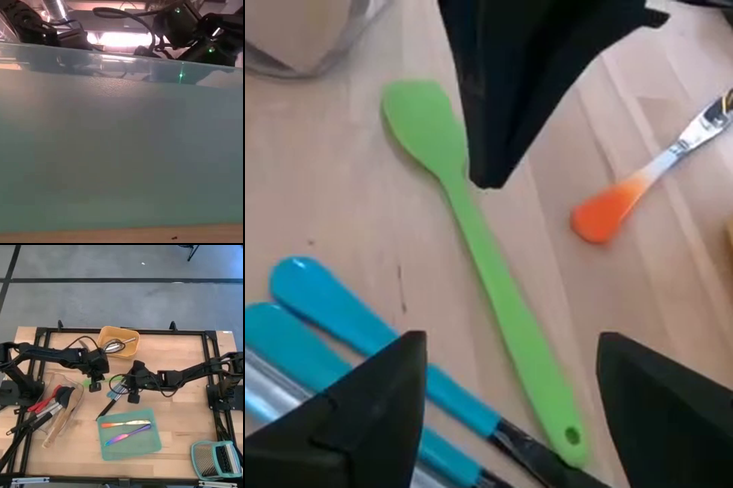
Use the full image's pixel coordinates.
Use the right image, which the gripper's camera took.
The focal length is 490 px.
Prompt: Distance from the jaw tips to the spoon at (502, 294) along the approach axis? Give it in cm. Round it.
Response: Approximately 10 centimetres.

